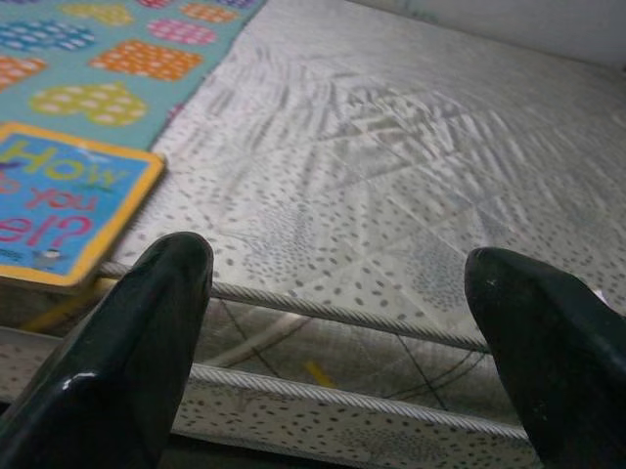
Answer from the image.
### I need to know which is nearer the camera, point [378, 304] or point [524, 375].
point [524, 375]

### What's the camera's distance to point [34, 17] in millimeters? Number only.
638

### Estimate the distance from the camera to point [204, 160]. Measure in millimeters. Number only.
440

